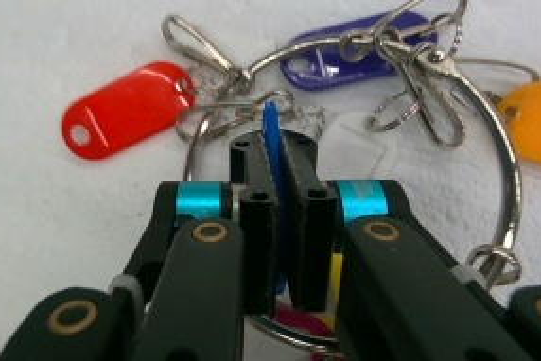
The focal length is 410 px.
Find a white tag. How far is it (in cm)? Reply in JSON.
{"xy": [360, 146], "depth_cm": 12.6}
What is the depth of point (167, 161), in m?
0.138
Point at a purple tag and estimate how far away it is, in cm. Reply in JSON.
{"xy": [341, 67], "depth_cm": 12.8}
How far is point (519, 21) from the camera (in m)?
0.125
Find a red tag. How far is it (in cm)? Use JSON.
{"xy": [127, 108], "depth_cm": 13.6}
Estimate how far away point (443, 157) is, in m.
0.120
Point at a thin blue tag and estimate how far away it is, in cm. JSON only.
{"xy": [271, 125], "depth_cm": 10.6}
